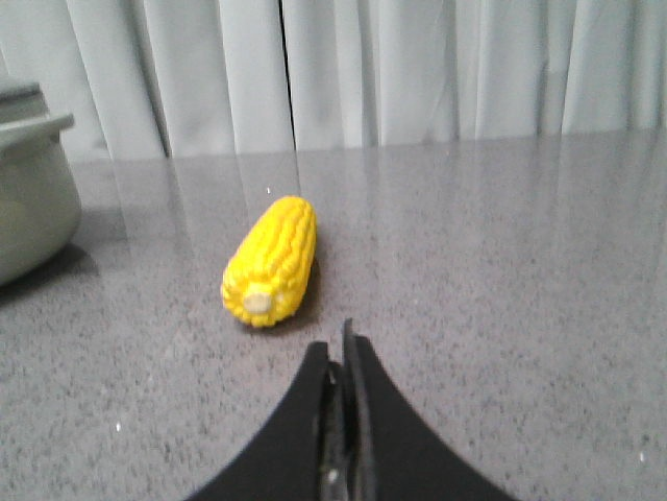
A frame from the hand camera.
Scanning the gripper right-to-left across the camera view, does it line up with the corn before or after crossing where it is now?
after

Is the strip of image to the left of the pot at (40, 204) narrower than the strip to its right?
yes

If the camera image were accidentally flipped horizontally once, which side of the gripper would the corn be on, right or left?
right

